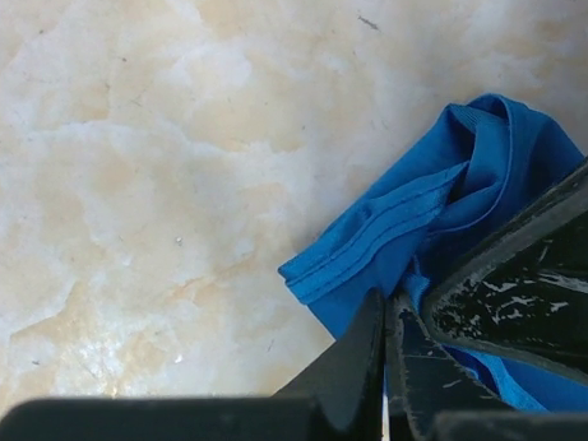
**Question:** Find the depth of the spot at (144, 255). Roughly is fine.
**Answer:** 179 millimetres

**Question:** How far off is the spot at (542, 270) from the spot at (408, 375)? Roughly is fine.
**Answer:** 50 millimetres

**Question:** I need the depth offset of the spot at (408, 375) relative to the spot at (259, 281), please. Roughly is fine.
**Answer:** -90 millimetres

